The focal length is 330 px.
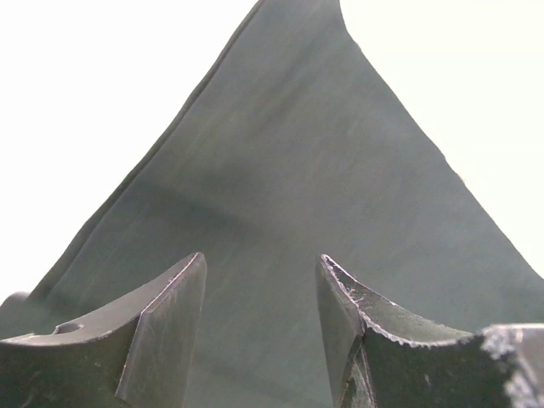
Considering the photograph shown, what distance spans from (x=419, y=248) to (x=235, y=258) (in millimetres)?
148

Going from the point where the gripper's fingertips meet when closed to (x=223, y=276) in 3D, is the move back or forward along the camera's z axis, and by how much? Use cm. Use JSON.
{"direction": "forward", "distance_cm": 4.9}

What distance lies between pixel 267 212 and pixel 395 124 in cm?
10.7

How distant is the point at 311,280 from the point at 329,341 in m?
0.111

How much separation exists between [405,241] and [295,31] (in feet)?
0.543

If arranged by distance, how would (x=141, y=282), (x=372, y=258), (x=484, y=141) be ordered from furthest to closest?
1. (x=484, y=141)
2. (x=372, y=258)
3. (x=141, y=282)

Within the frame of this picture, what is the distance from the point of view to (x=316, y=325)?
233mm

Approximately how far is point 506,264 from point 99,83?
354 mm

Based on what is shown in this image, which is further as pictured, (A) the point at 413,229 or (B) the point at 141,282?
(A) the point at 413,229

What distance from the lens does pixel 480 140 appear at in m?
0.259

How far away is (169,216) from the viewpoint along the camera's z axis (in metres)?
0.177

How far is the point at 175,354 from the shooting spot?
104 millimetres

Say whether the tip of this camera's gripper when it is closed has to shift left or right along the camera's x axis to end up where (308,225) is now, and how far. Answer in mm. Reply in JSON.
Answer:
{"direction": "right", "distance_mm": 28}

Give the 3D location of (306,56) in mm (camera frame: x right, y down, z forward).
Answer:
(16, -86, 188)

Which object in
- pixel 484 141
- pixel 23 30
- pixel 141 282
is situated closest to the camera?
pixel 23 30

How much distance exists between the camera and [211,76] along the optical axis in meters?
0.171

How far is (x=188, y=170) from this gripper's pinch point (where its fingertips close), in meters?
0.065

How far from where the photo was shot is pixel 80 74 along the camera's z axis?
14.8 centimetres

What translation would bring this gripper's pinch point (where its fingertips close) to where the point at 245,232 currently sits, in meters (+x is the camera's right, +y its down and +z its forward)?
(-0.011, -0.009, 0.048)

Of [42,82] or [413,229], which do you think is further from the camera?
[413,229]

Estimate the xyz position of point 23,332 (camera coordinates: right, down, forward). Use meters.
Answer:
(-0.125, 0.062, 0.161)

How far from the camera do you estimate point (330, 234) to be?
22.1 centimetres

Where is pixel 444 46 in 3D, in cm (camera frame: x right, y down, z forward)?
(11.6, -11.1, 22.6)

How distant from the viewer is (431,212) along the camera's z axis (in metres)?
0.254

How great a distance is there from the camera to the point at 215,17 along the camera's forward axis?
16.5 centimetres

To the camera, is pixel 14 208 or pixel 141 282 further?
pixel 141 282

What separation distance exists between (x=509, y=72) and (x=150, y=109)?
0.879 ft
